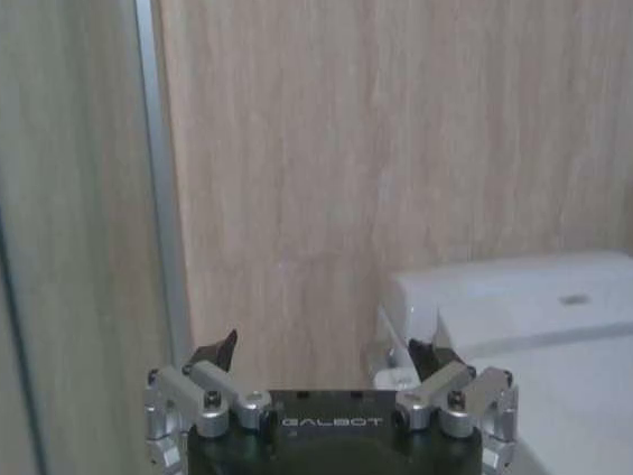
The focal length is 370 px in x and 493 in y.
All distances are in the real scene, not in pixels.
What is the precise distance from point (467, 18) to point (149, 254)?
0.661 m

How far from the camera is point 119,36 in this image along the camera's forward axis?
576 mm

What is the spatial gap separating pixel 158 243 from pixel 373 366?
40.1 centimetres

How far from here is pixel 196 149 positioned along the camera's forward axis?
65.0cm

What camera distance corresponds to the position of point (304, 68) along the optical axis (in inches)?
25.53

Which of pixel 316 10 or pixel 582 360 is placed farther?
pixel 316 10

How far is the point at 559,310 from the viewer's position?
500mm

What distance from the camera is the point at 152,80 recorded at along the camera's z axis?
0.594 m

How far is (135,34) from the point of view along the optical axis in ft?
1.874

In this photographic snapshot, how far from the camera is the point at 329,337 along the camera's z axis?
0.730 m

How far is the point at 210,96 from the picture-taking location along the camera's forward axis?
2.094 ft

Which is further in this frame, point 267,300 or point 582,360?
point 267,300

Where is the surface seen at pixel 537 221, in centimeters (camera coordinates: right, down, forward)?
(45.9, -2.5, 75.7)

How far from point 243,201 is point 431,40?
1.354 ft

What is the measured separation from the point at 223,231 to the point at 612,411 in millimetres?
589

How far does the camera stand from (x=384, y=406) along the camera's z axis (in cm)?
13.7

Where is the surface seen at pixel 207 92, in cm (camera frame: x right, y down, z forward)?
(-19.6, -19.4, 63.7)

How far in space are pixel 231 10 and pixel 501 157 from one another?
0.555 meters

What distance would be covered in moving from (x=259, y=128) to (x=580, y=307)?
0.543 metres

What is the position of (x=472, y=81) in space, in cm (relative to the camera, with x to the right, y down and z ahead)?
(29.4, -22.2, 68.7)
